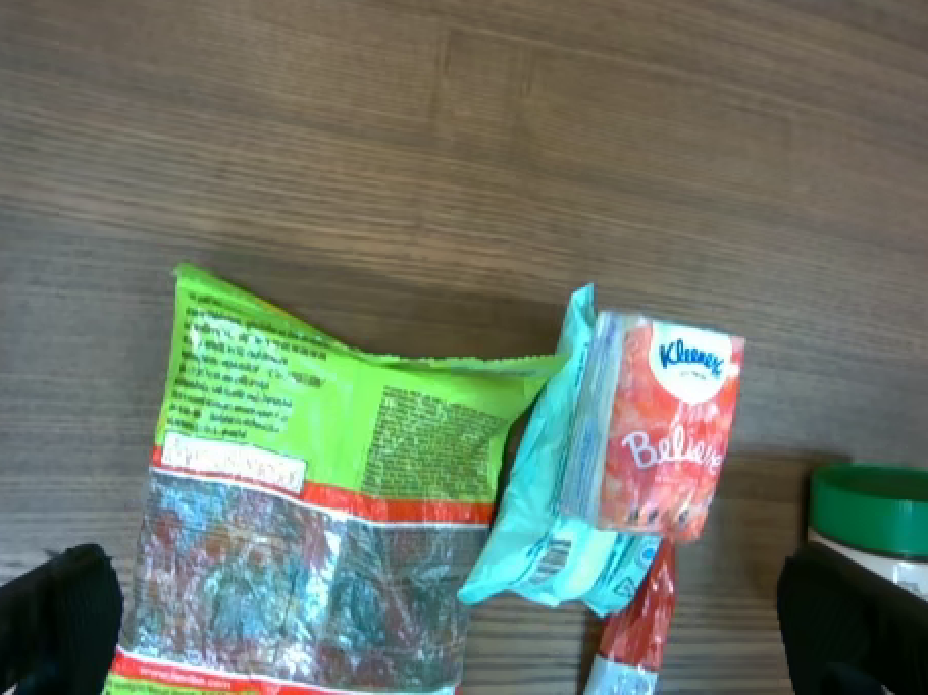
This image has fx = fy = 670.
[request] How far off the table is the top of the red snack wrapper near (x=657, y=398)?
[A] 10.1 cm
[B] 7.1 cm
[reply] [B] 7.1 cm
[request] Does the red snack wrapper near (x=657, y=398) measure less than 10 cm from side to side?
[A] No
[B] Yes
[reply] [B] Yes
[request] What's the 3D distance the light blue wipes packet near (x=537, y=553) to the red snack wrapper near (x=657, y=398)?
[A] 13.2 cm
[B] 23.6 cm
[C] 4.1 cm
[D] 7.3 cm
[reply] [D] 7.3 cm
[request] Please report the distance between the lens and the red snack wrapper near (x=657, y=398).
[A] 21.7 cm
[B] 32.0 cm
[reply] [A] 21.7 cm
